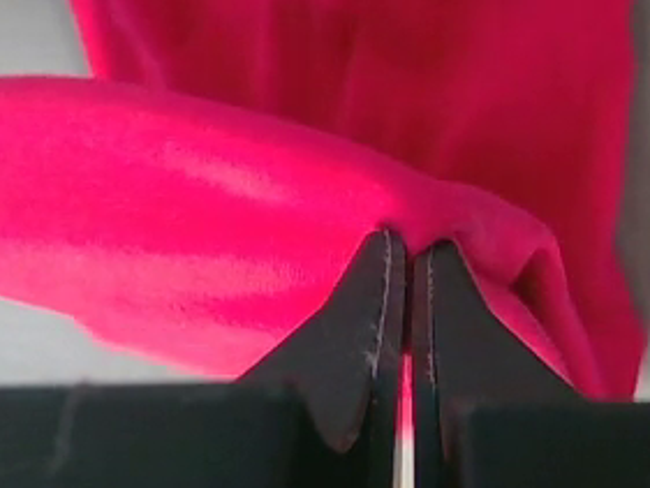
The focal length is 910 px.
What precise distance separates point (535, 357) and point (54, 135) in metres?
0.143

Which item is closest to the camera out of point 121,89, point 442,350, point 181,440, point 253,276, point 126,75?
point 181,440

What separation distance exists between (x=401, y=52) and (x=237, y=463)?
233mm

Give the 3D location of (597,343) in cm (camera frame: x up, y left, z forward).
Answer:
(-2.9, -7.8, 25.8)

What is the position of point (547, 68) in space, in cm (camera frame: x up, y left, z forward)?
(4.7, -5.9, 23.6)

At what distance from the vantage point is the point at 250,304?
7.28 inches

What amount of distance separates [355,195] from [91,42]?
196 mm

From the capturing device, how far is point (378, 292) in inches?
4.41

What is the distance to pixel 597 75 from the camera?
23.1 centimetres

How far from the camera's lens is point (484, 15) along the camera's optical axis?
0.787 feet

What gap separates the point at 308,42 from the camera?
0.906ft

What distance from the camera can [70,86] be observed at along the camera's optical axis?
20.9 cm

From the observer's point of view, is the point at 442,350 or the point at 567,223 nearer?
the point at 442,350

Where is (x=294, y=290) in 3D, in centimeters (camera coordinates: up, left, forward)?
(-0.8, 0.5, 17.6)

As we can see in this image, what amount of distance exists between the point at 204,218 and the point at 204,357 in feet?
0.120

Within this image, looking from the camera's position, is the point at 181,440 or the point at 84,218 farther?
the point at 84,218

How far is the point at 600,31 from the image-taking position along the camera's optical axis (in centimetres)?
22.5

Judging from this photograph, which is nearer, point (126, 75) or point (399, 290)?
point (399, 290)

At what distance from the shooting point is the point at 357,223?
159mm

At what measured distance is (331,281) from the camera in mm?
168

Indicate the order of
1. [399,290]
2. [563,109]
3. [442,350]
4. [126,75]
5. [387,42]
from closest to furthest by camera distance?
1. [442,350]
2. [399,290]
3. [563,109]
4. [387,42]
5. [126,75]

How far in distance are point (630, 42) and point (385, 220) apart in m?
0.110
